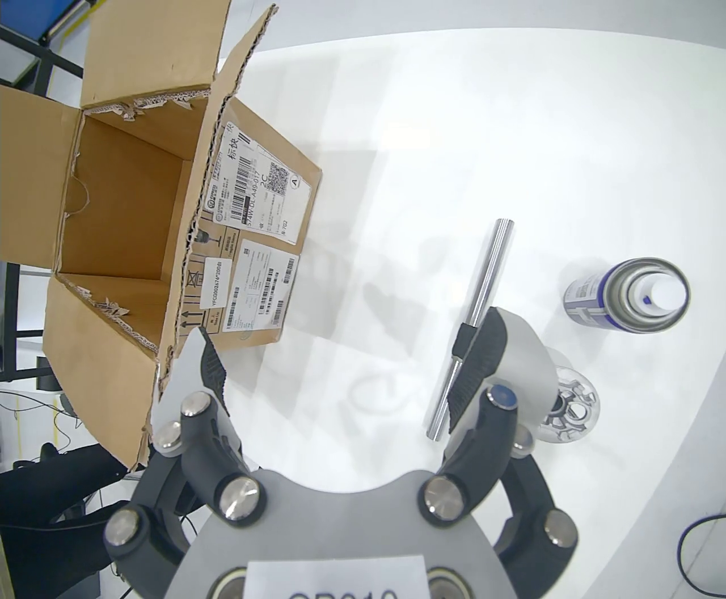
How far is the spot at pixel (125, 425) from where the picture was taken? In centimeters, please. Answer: 26.1
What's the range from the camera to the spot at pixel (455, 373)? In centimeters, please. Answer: 28.1
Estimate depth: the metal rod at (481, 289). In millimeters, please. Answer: 267
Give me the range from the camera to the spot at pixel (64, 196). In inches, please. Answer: 13.6
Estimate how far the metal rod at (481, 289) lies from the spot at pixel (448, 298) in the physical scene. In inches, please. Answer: 1.3
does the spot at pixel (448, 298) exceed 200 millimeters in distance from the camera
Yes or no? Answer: yes
